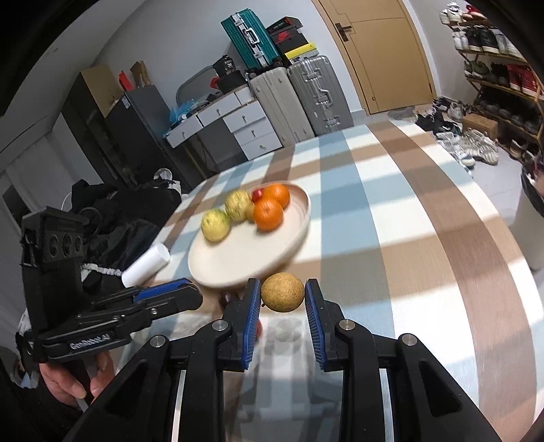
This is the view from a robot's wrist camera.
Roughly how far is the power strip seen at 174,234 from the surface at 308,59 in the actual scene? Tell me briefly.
I can't spot any power strip.
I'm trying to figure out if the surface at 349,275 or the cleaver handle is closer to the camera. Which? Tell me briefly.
I can't see the cleaver handle here.
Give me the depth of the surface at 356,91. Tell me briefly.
1848 mm.
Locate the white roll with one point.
146,264
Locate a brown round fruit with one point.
283,293
